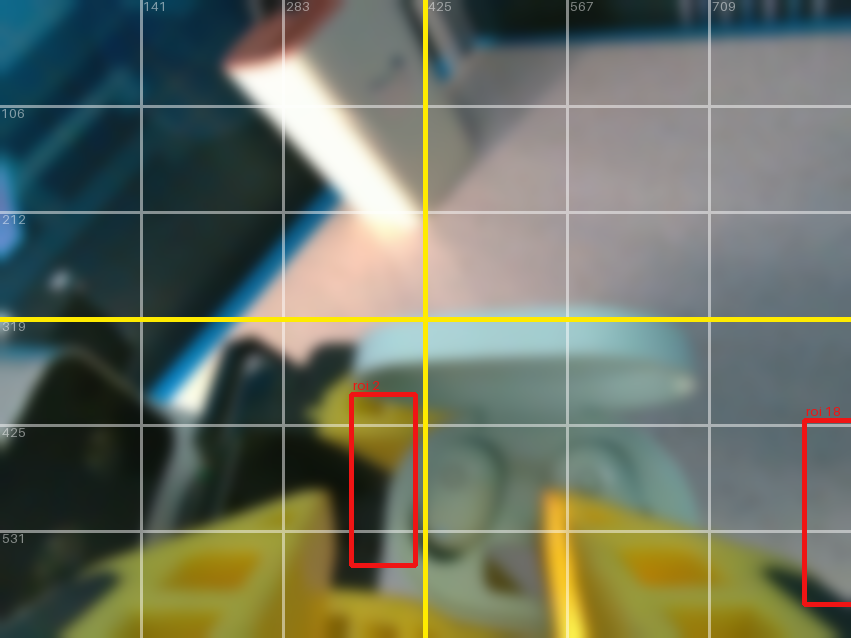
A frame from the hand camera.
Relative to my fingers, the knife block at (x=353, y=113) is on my left.
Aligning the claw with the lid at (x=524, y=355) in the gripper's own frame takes 0.5 in right and 1.3 in up.
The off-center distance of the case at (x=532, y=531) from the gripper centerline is 0.7 in right.
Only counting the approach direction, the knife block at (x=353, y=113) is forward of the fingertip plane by 15.6 in.
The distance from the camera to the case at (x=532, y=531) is 3.8 in.
